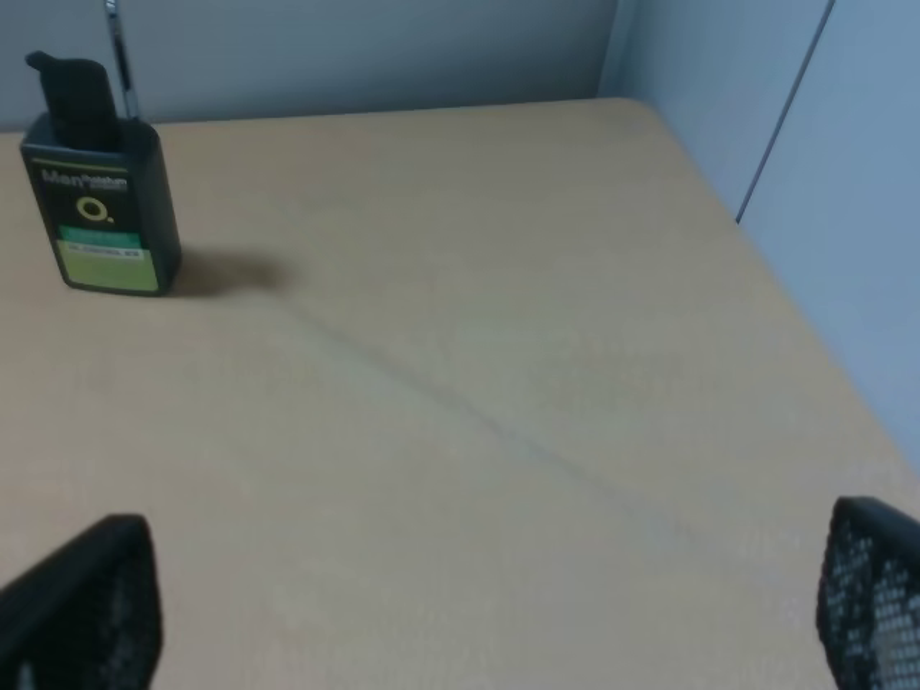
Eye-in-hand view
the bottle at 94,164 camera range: 46 cm.
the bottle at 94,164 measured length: 13 cm.
